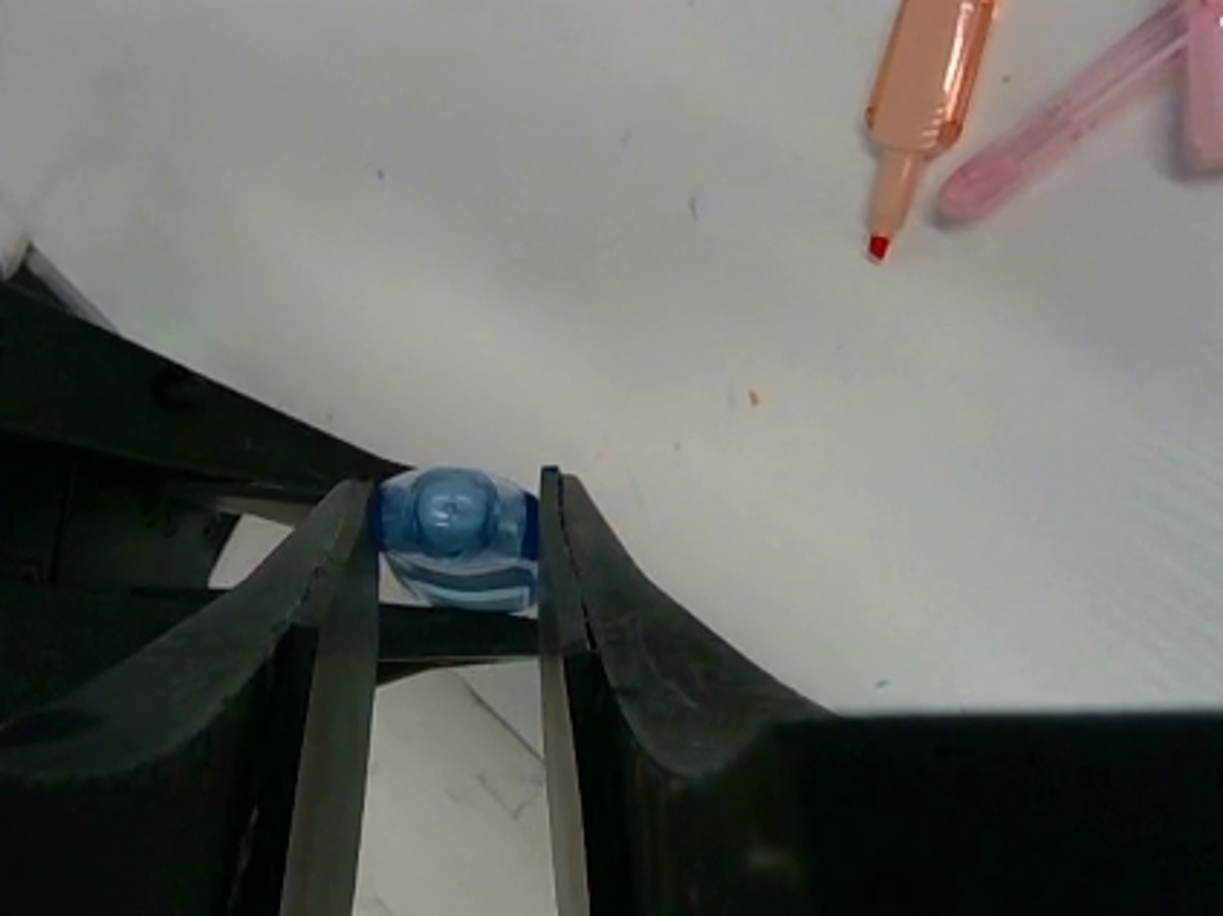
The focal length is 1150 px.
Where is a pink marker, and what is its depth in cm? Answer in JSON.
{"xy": [1198, 24], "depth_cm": 27.6}
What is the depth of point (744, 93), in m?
0.36
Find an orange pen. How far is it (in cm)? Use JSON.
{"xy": [915, 111], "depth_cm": 32.1}
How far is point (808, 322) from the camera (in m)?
0.34
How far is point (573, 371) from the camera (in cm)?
39.0
